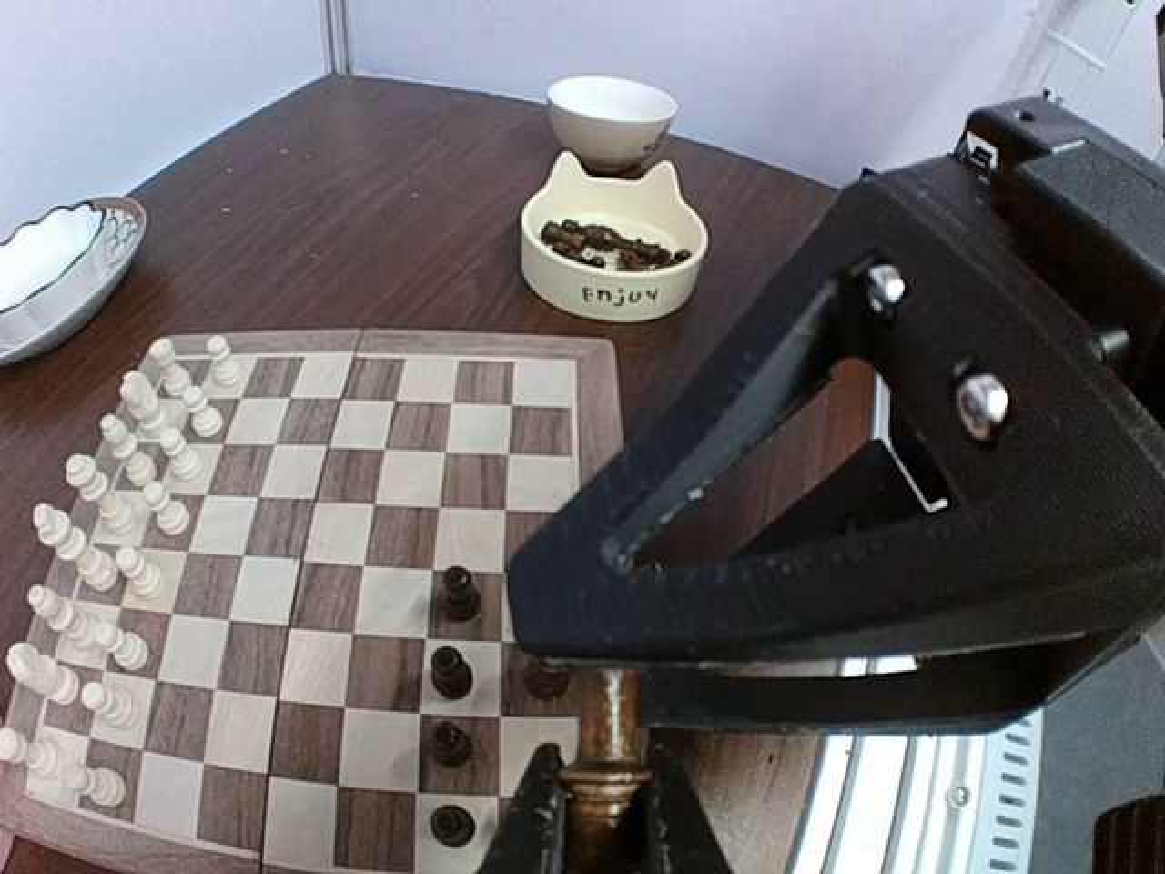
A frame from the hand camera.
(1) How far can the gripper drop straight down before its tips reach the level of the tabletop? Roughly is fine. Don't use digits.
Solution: fifteen centimetres
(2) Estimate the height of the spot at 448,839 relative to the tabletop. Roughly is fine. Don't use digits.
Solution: three centimetres
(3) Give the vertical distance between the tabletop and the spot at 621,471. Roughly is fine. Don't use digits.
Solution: nineteen centimetres
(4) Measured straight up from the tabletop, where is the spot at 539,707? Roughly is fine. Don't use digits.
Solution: two centimetres
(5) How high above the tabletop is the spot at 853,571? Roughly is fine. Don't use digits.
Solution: twenty centimetres
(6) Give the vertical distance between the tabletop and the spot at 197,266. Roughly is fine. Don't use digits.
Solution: zero centimetres
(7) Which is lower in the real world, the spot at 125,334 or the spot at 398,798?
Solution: the spot at 125,334
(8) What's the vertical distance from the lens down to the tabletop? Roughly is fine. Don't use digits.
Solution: twenty-five centimetres
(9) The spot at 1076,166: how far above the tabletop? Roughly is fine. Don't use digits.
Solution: twenty-four centimetres
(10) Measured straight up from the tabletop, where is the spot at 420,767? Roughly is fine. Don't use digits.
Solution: two centimetres
